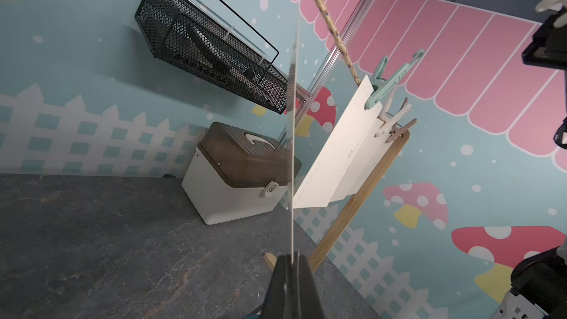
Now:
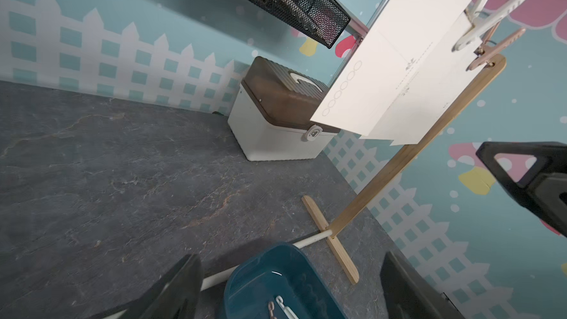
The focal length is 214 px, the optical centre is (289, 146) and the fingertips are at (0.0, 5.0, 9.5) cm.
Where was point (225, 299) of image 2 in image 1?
out of view
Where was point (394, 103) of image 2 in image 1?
[343, 178]
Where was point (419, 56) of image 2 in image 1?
[355, 147]
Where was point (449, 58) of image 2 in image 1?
[374, 141]
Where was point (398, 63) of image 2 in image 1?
[343, 155]
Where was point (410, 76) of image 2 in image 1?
[351, 159]
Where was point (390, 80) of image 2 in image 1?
[338, 165]
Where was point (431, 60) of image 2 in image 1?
[362, 146]
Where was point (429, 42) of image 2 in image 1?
[360, 139]
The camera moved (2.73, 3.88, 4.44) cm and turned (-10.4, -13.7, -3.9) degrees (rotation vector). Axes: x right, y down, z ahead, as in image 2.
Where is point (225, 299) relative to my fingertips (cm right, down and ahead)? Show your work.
Same point in image 1: out of view, so can't triangulate
Depth ≈ 26.6 cm
Right of the camera ≈ -8.0 cm
Down from the camera ≈ 17.9 cm
Offset = (right, down, depth) − fingertips = (-8.0, 17.9, 26.6) − (0.0, 5.0, 9.5) = (-8.0, 12.9, 17.1) cm
Between the fingers? no
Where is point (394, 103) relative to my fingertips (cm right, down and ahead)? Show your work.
Same point in image 1: (343, 178)
Lens distortion: small, but non-square pixels can throw off triangulation
Depth ≈ 22.8 cm
Right of the camera ≈ 11.2 cm
Down from the camera ≈ -4.2 cm
Offset = (right, down, depth) − fingertips = (11.2, -4.2, 22.8) − (0.0, 5.0, 9.5) = (11.2, -9.2, 13.3) cm
Between the fingers? no
